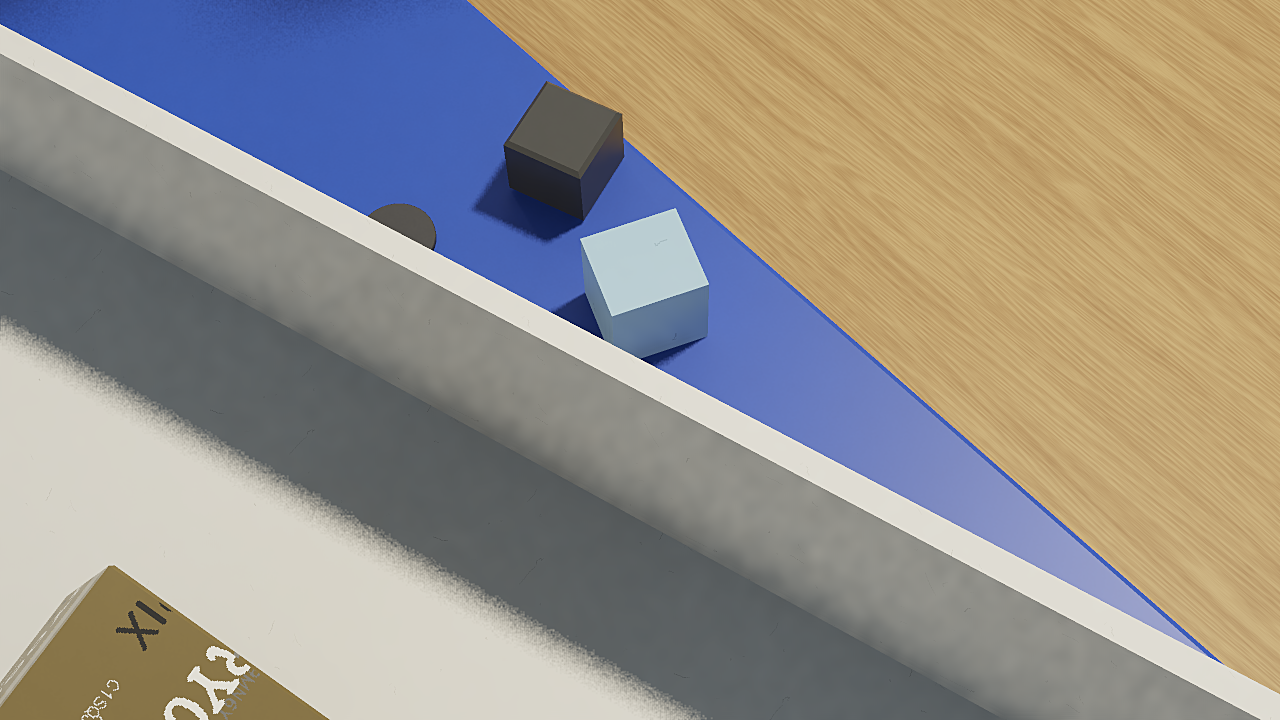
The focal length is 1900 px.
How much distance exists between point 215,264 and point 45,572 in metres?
0.086

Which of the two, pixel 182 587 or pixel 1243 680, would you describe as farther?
pixel 182 587

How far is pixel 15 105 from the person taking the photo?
1.515ft

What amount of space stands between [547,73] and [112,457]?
0.158m

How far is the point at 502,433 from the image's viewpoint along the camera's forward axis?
0.463m

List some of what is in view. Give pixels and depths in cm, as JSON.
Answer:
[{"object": "cube", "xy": [564, 150], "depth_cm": 48.8}]

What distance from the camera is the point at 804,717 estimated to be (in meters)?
0.437

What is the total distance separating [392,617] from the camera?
0.450m

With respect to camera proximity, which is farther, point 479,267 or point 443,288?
point 479,267

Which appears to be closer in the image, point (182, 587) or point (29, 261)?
point (182, 587)

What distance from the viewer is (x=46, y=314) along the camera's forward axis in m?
0.489

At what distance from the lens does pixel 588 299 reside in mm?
493

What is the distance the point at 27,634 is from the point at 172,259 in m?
0.103

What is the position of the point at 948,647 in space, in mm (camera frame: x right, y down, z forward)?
(68, 63, 419)

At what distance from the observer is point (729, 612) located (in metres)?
0.449

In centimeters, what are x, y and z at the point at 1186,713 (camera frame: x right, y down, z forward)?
(10.9, 7.0, 37.8)

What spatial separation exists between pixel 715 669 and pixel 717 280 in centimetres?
10.7

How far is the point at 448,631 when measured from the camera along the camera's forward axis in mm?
448
